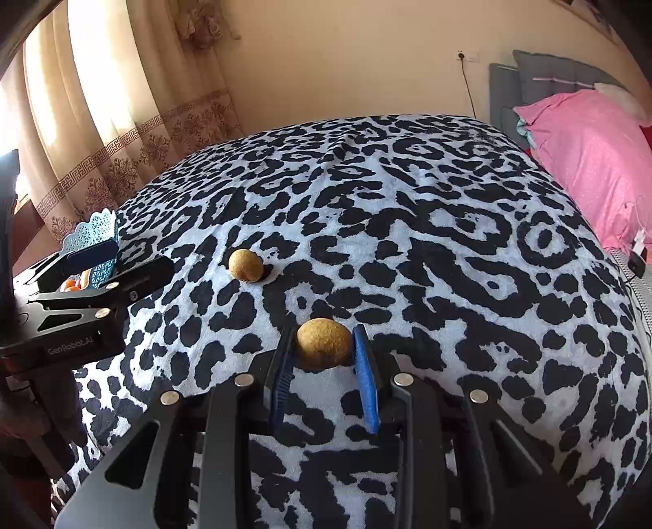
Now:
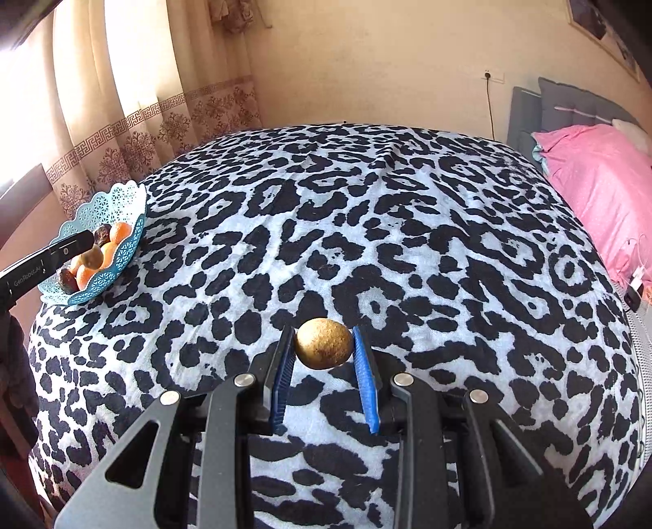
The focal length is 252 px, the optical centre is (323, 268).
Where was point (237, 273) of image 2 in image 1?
[187, 282]
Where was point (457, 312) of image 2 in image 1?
[392, 301]
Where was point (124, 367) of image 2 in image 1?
[100, 375]
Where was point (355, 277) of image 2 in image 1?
[285, 274]
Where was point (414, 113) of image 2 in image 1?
[393, 104]
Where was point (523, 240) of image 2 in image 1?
[484, 212]
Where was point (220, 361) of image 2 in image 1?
[167, 362]
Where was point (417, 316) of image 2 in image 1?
[345, 309]
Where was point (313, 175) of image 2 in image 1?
[262, 179]
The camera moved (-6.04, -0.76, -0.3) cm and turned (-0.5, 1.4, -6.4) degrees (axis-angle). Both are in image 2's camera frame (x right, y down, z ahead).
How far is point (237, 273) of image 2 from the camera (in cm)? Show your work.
Same point in image 1: (187, 282)
Lens distortion: too large to triangulate
Depth ~ 21.8 cm
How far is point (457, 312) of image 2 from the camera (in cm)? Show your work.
Same point in image 1: (392, 301)
Lens distortion: too large to triangulate
Depth ~ 16.6 cm
